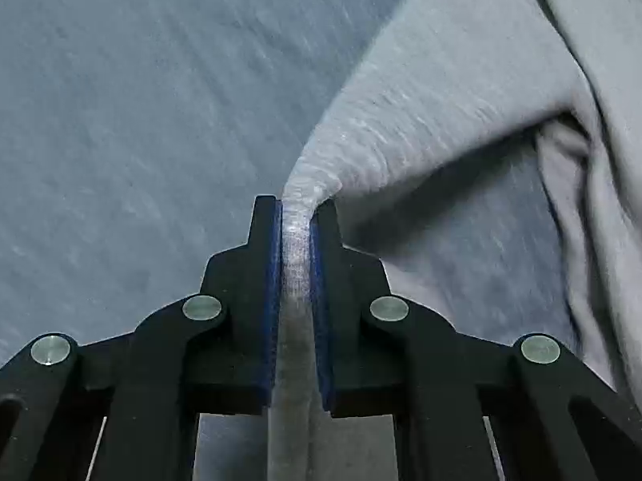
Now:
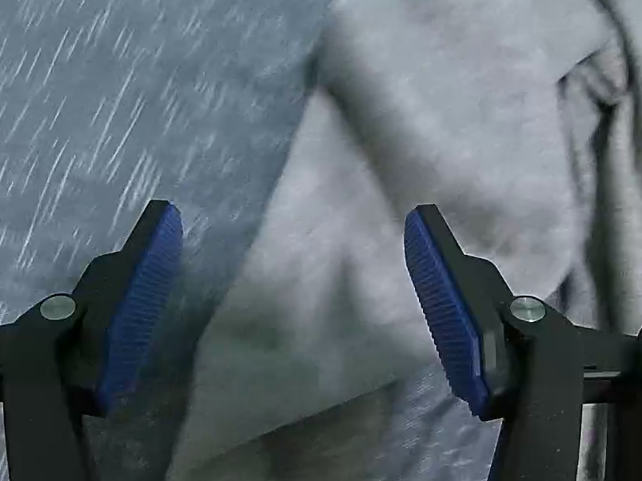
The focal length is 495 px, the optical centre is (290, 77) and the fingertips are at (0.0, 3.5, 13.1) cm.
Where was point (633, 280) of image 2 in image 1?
[628, 321]
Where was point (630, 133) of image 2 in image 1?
[609, 178]
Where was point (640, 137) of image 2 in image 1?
[619, 177]
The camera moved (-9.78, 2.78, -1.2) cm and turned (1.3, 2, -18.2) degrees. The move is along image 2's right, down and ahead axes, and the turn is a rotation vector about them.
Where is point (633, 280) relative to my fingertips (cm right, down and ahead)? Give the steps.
Same point in image 1: (628, 321)
Lens distortion: too large to triangulate
Depth by eye ≈ 19.4 cm
Right of the camera ≈ 17.8 cm
Down from the camera ≈ 10.5 cm
From the fingertips = (right, down, depth) - fingertips = (17.8, 10.5, 19.4) - (0.0, 3.5, 13.1) = (17.8, 7.0, 6.3) cm
If I closed now, would that point be between the fingertips? no
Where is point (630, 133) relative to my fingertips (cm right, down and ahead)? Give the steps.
Same point in image 1: (609, 178)
Lens distortion: too large to triangulate
Depth by eye ≈ 22.7 cm
Right of the camera ≈ 19.0 cm
Down from the camera ≈ 3.1 cm
From the fingertips = (right, down, depth) - fingertips = (19.0, 3.1, 22.7) - (0.0, 3.5, 13.1) = (19.0, -0.4, 9.6) cm
If I closed now, would that point be between the fingertips? no
